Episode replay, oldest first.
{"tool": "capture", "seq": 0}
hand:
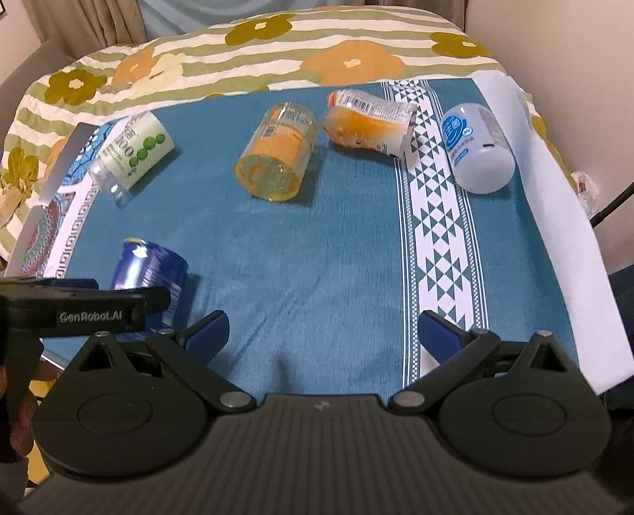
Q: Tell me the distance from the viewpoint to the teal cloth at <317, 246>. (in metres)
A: roughly 0.252 meters
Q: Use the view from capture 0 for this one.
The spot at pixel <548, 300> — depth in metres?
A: roughly 0.192 meters
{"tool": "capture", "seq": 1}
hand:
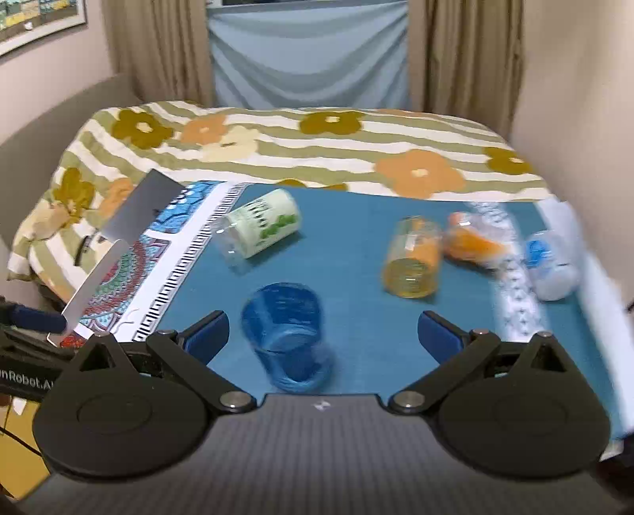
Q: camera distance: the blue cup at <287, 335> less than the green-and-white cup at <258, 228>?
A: yes
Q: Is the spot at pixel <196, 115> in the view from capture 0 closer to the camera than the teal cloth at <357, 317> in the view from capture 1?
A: no
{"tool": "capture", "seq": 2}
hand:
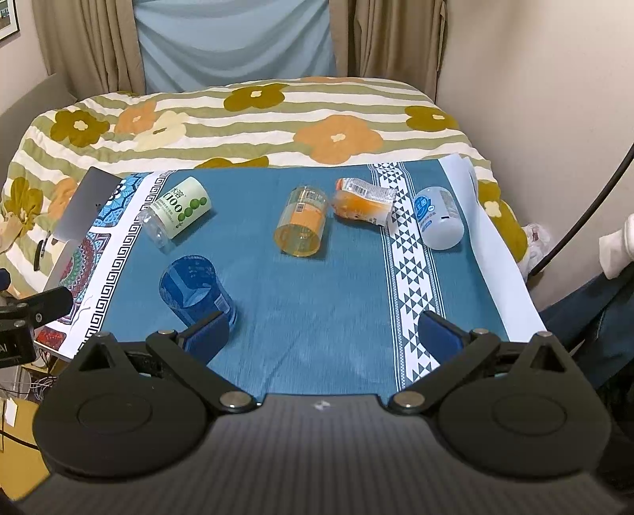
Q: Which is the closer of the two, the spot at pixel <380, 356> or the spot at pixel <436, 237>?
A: the spot at pixel <380, 356>
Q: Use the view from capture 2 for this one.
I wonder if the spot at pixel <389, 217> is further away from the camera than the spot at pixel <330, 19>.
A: no
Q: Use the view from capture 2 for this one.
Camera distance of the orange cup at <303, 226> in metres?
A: roughly 0.353 meters
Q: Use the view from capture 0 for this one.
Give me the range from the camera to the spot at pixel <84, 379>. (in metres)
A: roughly 0.049 meters
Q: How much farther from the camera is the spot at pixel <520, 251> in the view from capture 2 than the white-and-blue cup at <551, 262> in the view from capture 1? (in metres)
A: 0.311 meters
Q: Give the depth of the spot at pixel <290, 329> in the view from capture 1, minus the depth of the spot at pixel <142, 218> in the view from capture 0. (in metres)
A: -0.042 meters
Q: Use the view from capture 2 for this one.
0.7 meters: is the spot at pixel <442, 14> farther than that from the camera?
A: yes
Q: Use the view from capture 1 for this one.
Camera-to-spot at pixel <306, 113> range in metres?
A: roughly 1.214 meters
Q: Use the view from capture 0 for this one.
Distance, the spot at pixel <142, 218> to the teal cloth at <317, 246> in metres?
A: roughly 0.206 meters
